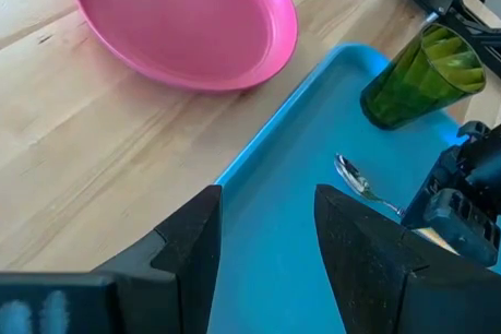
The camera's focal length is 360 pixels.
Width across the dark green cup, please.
The physical width of the dark green cup comes out to 3.0 in.
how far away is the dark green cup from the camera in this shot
The distance from the camera to the dark green cup is 14.3 in.
